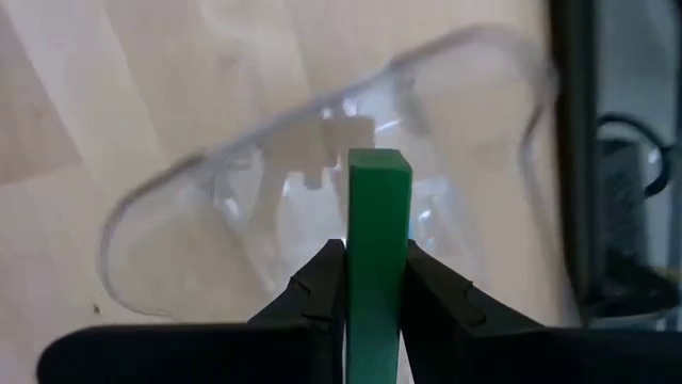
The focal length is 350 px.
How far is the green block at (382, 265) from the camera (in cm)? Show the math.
Actual size ≈ 1.4 cm
Edges: (346, 265), (403, 266)
Size in pixels = √((403 − 346)² + (266 − 265)²) = 57 px
Depth = focal length × actual size ÷ size in pixels = 350 × 1.4 ÷ 57 = 8.6 cm
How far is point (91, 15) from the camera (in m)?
0.181
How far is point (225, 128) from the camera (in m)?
0.207
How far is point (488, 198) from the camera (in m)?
0.247
